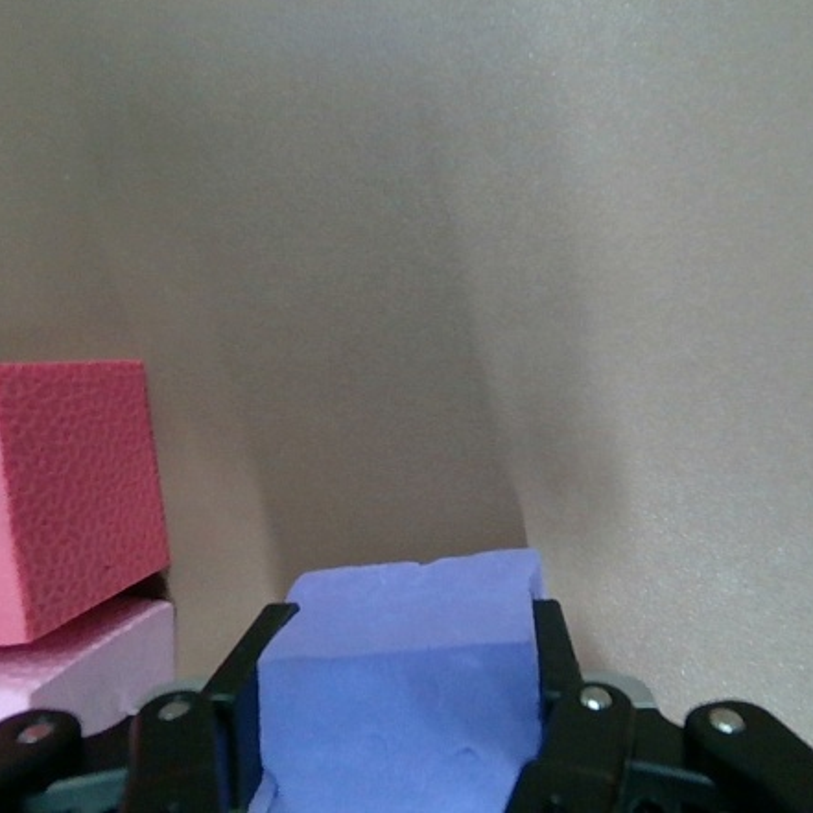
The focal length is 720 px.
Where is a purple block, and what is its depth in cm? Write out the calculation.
Location: (402, 675)
Edges: (260, 681), (537, 681)
Size in the image = 537 − 260 = 277 px
Real size ≈ 4.8 cm
Depth = focal length × real size ÷ size in the image = 720 × 4.8 ÷ 277 = 12.5 cm
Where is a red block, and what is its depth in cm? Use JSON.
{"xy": [13, 500], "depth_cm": 14.7}
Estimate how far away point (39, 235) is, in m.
0.209
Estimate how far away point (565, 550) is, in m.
0.191
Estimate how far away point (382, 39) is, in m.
0.196
